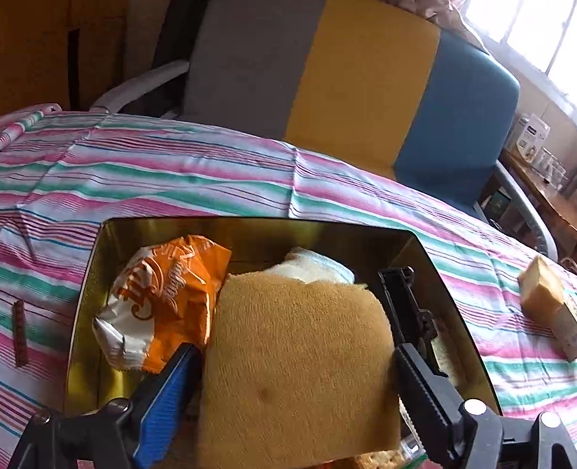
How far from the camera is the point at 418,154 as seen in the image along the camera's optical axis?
88.6cm

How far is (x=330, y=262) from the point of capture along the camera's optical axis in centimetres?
22.2

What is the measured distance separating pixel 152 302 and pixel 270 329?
0.285 ft

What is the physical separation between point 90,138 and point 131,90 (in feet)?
1.08

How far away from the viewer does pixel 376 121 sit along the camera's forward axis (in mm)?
851

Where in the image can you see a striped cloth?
(158, 170)

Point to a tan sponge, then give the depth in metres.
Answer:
(296, 370), 0.091 metres

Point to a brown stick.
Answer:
(19,333)

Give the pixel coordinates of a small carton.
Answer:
(572, 331)

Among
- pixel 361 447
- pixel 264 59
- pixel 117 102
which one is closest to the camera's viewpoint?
pixel 361 447

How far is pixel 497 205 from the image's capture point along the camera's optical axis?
1119mm

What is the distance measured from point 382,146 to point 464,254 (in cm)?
61.9

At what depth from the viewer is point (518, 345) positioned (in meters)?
0.27

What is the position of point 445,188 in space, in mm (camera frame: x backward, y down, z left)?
(-929, -175, -552)

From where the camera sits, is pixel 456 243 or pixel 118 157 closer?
pixel 118 157

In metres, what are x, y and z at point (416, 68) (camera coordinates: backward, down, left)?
(-0.750, -0.531, -0.392)

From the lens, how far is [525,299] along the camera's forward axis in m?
0.32

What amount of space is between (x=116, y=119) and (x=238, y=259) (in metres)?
0.38

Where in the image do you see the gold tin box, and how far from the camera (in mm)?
(84, 314), 140 mm

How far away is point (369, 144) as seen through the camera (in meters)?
0.89

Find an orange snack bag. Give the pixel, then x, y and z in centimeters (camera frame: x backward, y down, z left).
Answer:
(168,304), at (-15.0, 3.8, 6.7)

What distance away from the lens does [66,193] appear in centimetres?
26.6

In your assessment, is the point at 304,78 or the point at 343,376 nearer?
the point at 343,376
